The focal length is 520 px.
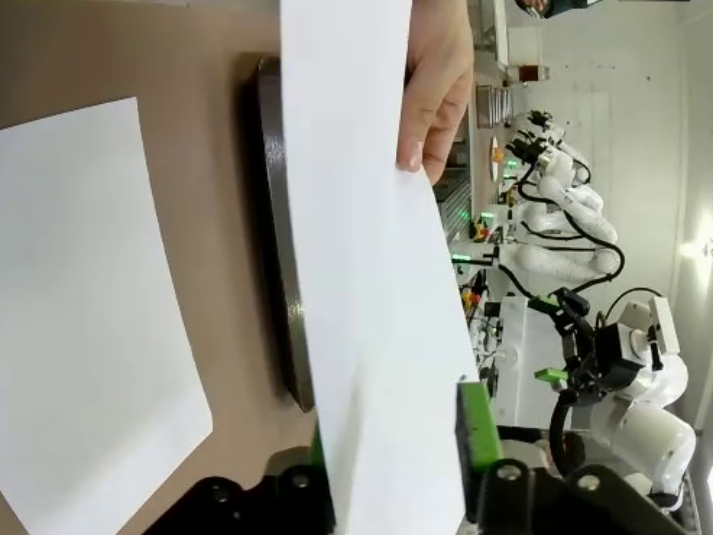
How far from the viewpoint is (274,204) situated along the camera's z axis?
512 mm

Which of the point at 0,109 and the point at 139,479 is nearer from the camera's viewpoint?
the point at 0,109

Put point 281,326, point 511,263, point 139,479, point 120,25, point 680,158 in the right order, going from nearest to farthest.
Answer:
1. point 120,25
2. point 139,479
3. point 281,326
4. point 511,263
5. point 680,158

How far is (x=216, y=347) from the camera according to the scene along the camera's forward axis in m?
0.472

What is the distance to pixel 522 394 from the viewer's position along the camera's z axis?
2.384 m

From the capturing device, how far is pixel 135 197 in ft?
1.206

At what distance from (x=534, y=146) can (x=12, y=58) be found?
2257 millimetres

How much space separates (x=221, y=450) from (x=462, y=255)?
6.269 feet

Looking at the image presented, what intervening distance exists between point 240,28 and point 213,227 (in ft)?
0.671

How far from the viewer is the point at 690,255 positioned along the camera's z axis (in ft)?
14.197

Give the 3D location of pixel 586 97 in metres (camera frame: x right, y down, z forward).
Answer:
(2.288, -1.715, 4.684)

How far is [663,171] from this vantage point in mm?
4560

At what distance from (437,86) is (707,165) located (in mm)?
4754

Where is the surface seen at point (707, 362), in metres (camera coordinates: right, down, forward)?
(3.007, 0.821, 3.716)

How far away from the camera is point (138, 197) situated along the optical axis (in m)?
0.371

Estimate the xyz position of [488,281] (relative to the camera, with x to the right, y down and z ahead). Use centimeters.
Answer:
(69.2, 7.2, 268.3)

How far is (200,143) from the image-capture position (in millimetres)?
438

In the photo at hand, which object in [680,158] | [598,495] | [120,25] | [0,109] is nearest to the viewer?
[598,495]

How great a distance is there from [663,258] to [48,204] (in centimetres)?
559.1

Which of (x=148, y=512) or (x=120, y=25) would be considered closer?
(x=120, y=25)

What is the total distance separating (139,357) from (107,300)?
5.6 centimetres

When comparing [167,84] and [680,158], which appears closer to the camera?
[167,84]

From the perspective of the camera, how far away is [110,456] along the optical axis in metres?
0.341
